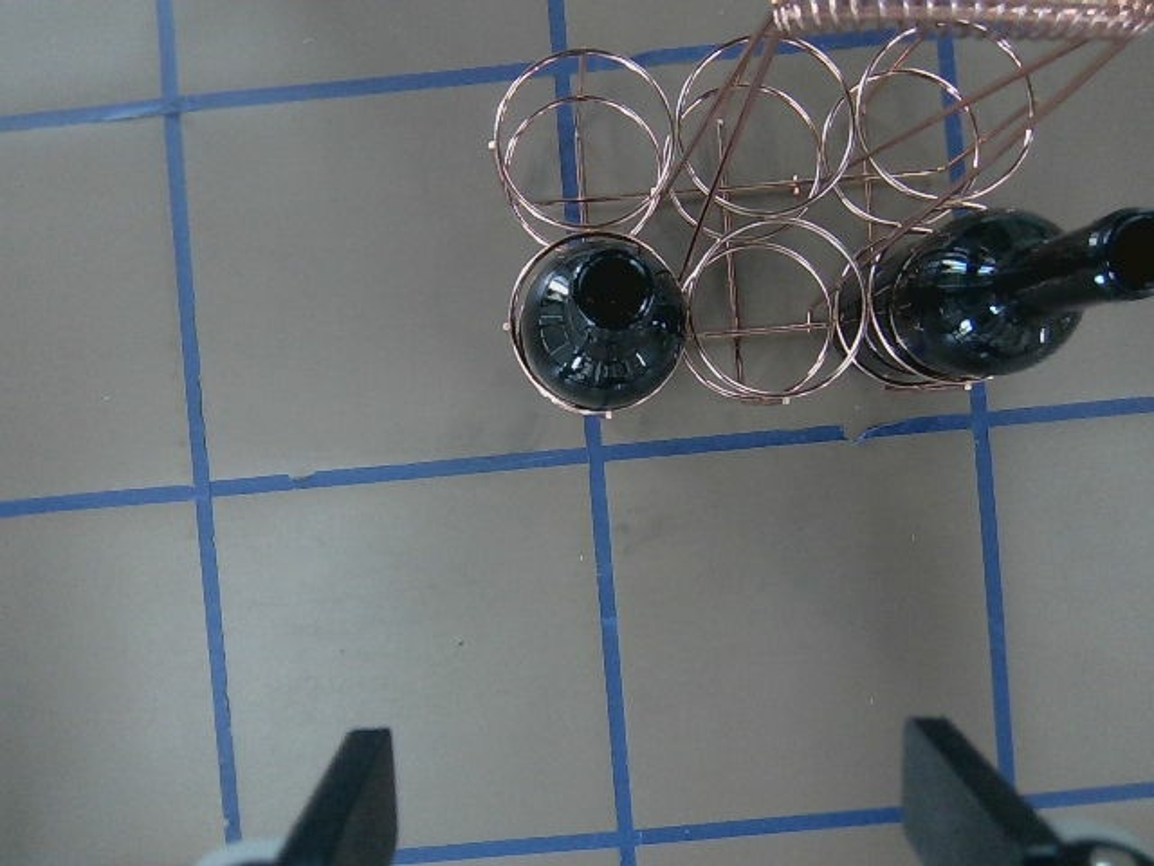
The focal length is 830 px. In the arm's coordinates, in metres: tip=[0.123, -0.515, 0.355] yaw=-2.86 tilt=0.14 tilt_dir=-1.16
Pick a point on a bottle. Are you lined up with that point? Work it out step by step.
Bottle: pixel (987, 296)
Going straight down, the gripper lands at: (613, 551)
Error right in the image ≈ 0.151 m
Error up in the image ≈ 0.119 m
Image right, in the arm's axes = (cos(yaw), sin(yaw)) = (cos(-2.86), sin(-2.86)) = (-0.961, -0.278)
Image up, in the arm's axes = (-sin(yaw), cos(yaw)) = (0.278, -0.961)
Move = error right × image right + error up × image up = 0.151 × (-0.961, -0.278) + 0.119 × (0.278, -0.961) = (-0.112, -0.156) m
New position = tip + move = (0.123, -0.515) + (-0.112, -0.156) = (0.011, -0.671) m
Distance to move = √((-0.112)² + (-0.156)²) = 0.192 m
Lined up (within 0.02 m)? 0.192 ≥ 0.02, so no
